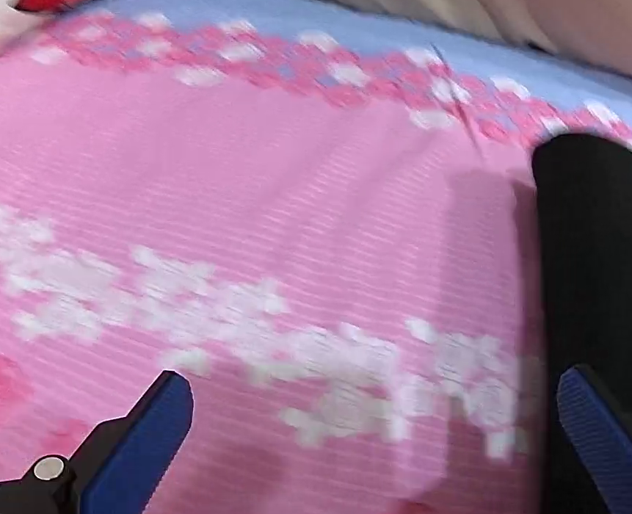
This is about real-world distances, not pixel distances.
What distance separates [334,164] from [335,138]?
30 millimetres

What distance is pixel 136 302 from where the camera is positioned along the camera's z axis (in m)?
0.212

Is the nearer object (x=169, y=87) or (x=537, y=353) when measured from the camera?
(x=537, y=353)

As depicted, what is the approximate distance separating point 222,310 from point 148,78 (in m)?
0.244

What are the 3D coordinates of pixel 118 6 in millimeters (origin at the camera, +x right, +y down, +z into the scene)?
(-258, -305, 466)

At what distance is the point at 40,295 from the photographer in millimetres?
208

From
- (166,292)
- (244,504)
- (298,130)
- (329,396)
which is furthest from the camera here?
(298,130)

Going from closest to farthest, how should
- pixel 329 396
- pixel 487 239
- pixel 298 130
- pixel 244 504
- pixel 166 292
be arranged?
pixel 244 504, pixel 329 396, pixel 166 292, pixel 487 239, pixel 298 130

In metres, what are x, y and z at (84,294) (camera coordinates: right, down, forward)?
(-0.120, 0.020, 0.212)

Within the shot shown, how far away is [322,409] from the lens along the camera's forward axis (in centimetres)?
18.5

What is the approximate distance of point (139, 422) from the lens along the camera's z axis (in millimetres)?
89

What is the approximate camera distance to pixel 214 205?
0.258 m

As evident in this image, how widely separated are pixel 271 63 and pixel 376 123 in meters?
0.123

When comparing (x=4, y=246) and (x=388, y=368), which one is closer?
(x=388, y=368)

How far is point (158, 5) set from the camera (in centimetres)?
46.3

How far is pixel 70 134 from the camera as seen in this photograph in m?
0.296

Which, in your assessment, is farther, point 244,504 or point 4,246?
point 4,246

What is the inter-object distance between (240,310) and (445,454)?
114 millimetres

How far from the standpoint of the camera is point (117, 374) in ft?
0.613

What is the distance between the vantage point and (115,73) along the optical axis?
356mm

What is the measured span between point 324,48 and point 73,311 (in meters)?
0.328

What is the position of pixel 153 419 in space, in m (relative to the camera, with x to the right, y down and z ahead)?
(-0.038, 0.037, 0.095)

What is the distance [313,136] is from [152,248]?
138mm
